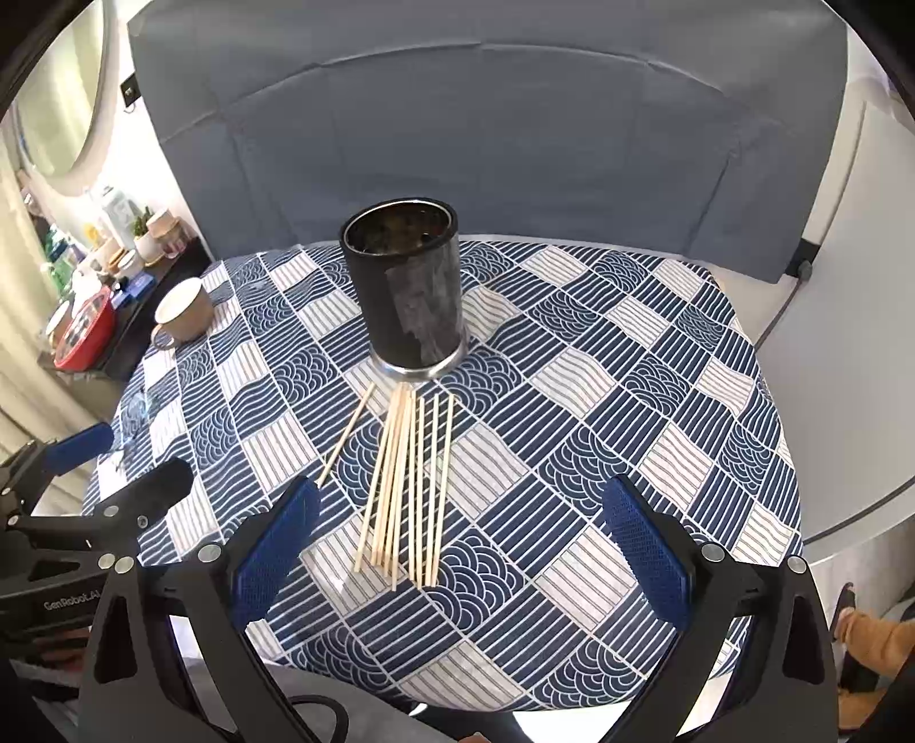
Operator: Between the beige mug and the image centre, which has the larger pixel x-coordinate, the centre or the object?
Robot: the centre
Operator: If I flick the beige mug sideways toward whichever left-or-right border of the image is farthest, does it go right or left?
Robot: right
